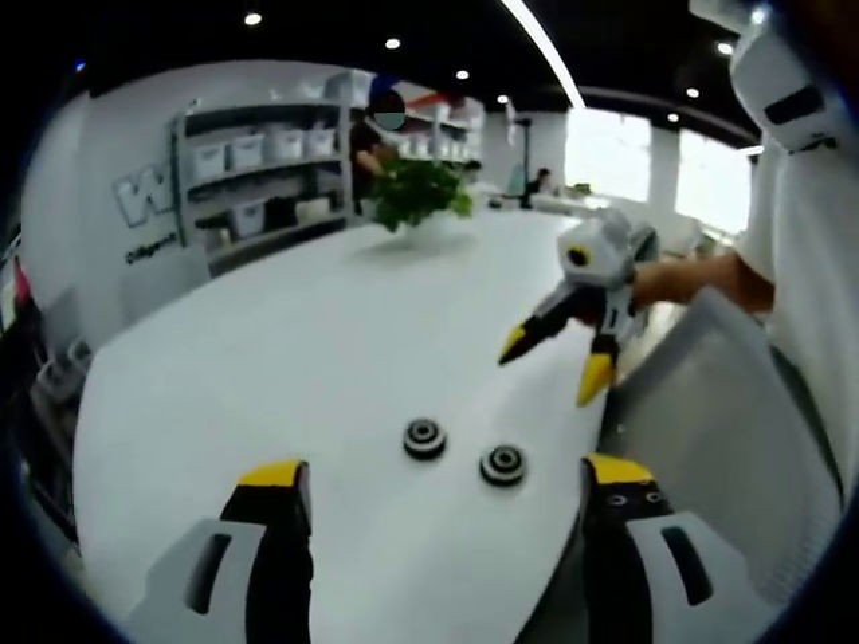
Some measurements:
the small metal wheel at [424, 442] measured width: 4.1cm
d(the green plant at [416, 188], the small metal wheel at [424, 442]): 71.2cm
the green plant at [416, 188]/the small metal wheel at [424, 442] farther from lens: the green plant
